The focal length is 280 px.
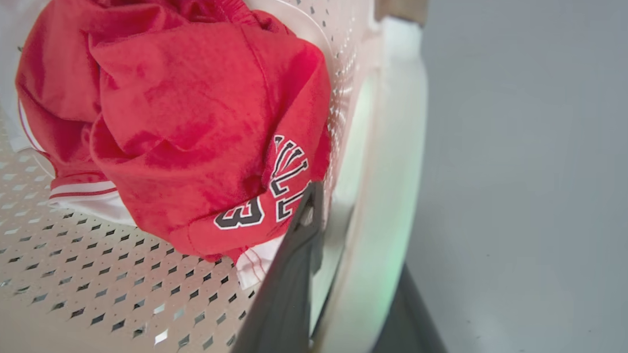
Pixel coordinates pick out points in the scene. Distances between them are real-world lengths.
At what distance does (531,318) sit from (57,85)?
42.5cm

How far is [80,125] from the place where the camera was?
23.5cm

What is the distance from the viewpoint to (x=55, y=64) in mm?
211

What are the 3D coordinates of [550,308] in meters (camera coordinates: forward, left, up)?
(0.224, -0.201, -0.113)

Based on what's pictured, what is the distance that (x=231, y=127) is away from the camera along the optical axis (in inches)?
7.20

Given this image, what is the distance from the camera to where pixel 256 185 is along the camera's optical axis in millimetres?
201

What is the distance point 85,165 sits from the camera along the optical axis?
23.6cm

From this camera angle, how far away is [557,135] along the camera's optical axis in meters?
0.228

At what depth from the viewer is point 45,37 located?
204mm

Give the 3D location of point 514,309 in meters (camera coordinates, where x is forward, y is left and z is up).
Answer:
(0.229, -0.170, -0.114)

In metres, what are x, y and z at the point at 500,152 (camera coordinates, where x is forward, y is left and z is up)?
(0.235, -0.161, 0.021)

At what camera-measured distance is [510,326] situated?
0.750ft

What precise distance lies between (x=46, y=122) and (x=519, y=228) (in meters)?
0.393

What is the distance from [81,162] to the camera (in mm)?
238
